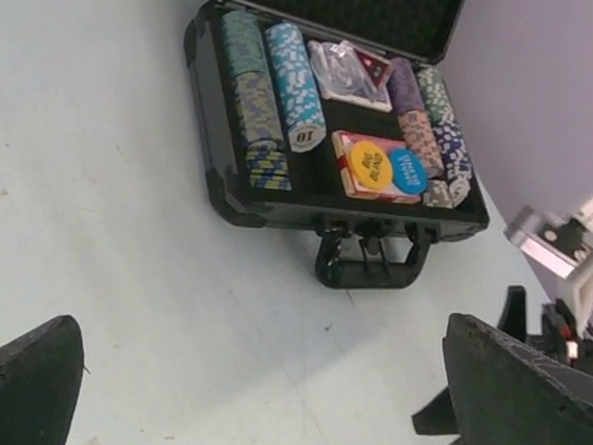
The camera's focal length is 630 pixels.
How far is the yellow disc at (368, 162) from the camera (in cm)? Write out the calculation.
Physical size ≈ 4.8 cm
Endpoints: (360, 142), (380, 189)
Apparent size = sqrt((380 - 360)^2 + (189 - 142)^2) = 51 px
Distance from the camera = focal length * physical size / apparent size = 630 * 4.8 / 51 = 59.3 cm
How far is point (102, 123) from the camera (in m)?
0.516
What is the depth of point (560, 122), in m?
0.771
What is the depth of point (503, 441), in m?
0.112
